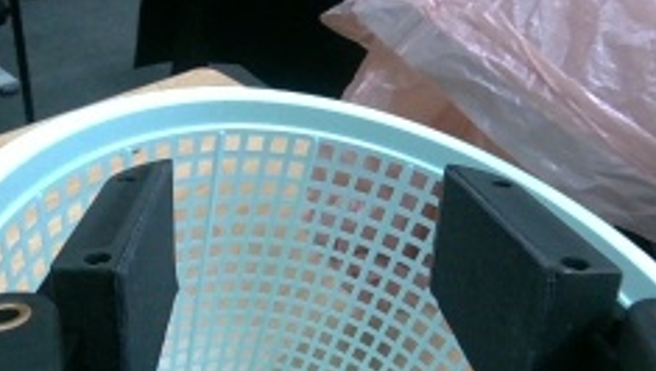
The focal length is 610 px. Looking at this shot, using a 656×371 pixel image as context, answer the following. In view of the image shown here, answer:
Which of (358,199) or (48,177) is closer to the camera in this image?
(48,177)

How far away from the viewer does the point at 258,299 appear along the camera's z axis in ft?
0.923

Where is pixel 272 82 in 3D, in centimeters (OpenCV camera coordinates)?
(-17.2, -30.8, 181.1)

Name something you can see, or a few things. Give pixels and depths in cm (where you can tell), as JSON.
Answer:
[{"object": "basket", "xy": [274, 316], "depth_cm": 28.5}, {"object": "bag", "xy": [609, 68]}]

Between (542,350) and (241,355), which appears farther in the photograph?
(241,355)

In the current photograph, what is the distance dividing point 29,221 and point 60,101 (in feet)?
5.652

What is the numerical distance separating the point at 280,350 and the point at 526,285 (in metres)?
0.226

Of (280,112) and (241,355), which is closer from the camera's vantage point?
(280,112)

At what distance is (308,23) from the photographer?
5.376 feet

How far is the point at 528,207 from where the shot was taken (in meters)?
0.096

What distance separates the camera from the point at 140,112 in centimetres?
23.4

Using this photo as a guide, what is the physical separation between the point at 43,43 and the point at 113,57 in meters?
0.245

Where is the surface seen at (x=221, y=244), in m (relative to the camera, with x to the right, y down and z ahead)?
(-0.048, 0.026, 0.266)

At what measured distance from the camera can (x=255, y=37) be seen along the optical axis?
175.2cm

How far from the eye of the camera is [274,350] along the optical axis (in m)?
0.292

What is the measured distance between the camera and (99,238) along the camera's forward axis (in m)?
0.078

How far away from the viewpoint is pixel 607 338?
0.255 feet

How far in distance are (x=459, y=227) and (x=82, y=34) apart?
230.6 centimetres
